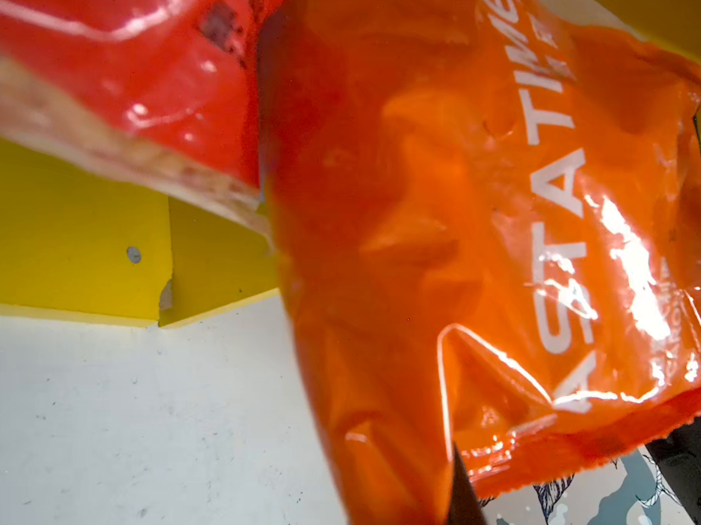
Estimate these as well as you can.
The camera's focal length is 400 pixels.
What's the depth of the spot at (492, 26) in this frame? A rough figure will do.
Looks like 9 cm.

What's the depth of the orange bag seen at (430, 187) in this frame? A rough figure will do.
Looks like 8 cm.

What's the depth of the spot at (531, 403) in this frame? A rough figure will do.
Looks like 8 cm.

What's the depth of the spot at (21, 28) in this frame? A rough figure will do.
Looks like 5 cm.

What's the depth of the spot at (651, 291) in this frame? A rough figure will do.
Looks like 10 cm.

What's the depth of the spot at (147, 115) in this frame? A rough figure will do.
Looks like 7 cm.

Tell me the distance from the viewpoint to the spot at (414, 8). A rough figure will do.
Looks like 9 cm.

What's the range from the camera to the spot at (619, 474)? A rough figure will do.
Approximately 64 cm.

